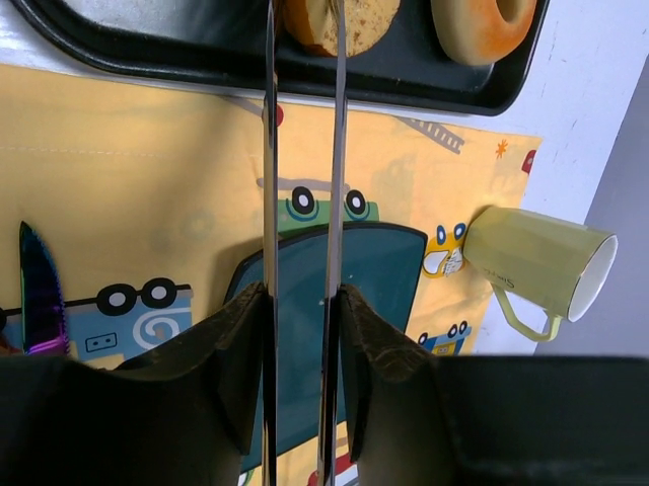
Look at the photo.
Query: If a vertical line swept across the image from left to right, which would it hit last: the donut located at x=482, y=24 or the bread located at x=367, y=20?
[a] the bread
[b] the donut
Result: b
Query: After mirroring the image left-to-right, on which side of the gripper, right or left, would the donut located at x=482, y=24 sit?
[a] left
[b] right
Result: a
